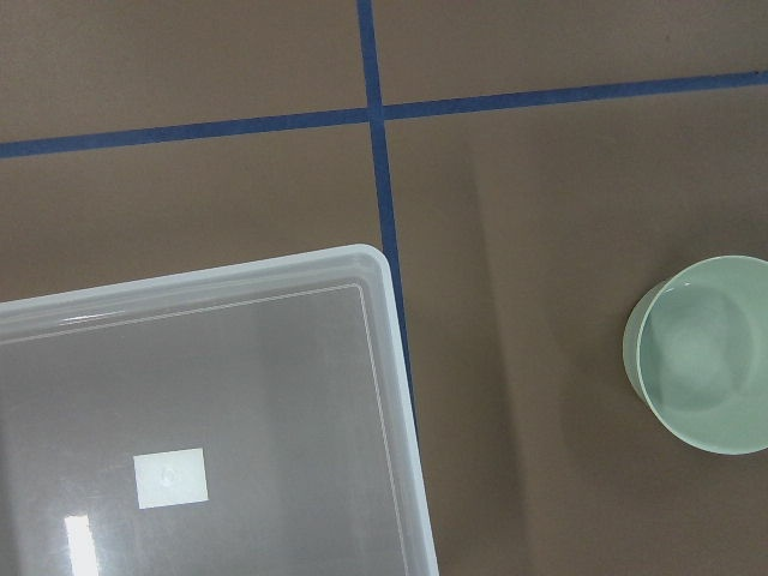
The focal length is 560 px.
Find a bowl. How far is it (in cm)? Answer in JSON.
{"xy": [708, 361], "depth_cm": 37.6}
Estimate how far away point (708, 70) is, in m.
0.381
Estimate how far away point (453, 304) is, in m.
0.373
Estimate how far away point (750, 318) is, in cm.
37.4
